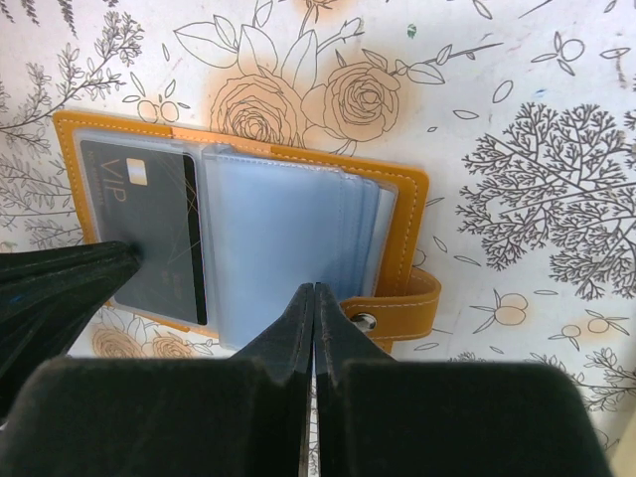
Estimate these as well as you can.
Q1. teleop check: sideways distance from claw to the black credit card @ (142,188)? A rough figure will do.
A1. Left: 7 cm

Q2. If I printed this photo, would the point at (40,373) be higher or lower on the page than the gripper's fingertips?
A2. Lower

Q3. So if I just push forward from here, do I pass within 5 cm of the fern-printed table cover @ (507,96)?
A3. No

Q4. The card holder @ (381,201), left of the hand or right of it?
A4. Right

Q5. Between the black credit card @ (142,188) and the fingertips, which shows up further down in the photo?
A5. The fingertips

